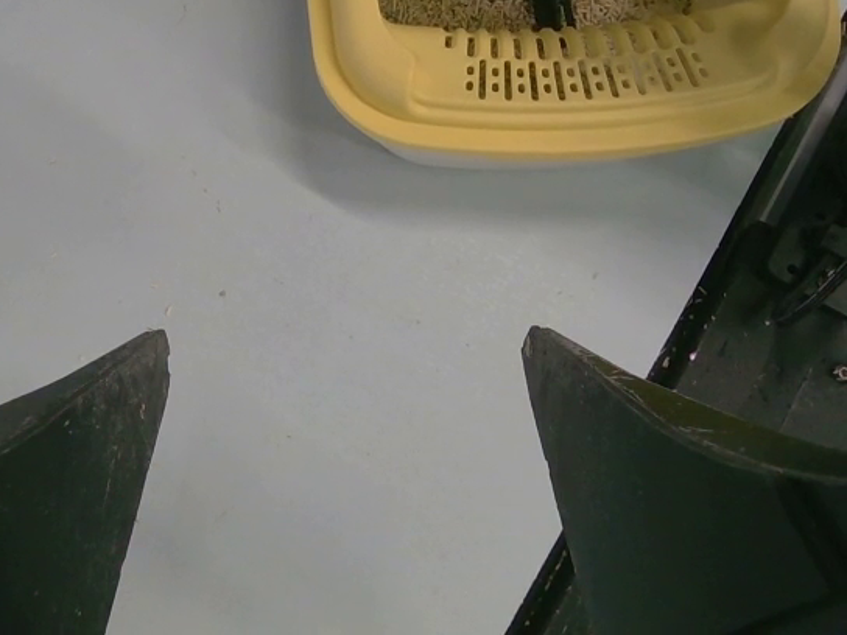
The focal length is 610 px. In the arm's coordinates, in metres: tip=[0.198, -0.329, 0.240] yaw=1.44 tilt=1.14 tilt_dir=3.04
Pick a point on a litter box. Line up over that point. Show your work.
Litter box: pixel (583, 125)
Going straight down, the gripper lands at: (372, 391)
Offset right in the picture ≈ 0.108 m
Offset up in the picture ≈ 0.123 m
Picture right, in the arm's axes = (cos(yaw), sin(yaw)) = (cos(1.44), sin(1.44)) = (0.130, 0.991)
Picture up, in the arm's axes = (-sin(yaw), cos(yaw)) = (-0.991, 0.130)
Move = offset right * picture right + offset up * picture up = 0.108 * (0.130, 0.991) + 0.123 * (-0.991, 0.130) = (-0.108, 0.123) m
New position = tip + move = (0.198, -0.329) + (-0.108, 0.123) = (0.090, -0.206) m
Length of the move = sqrt((-0.108)^2 + 0.123^2) = 0.164 m
Lined up already (within 0.02 m)? 0.164 >= 0.02, so no
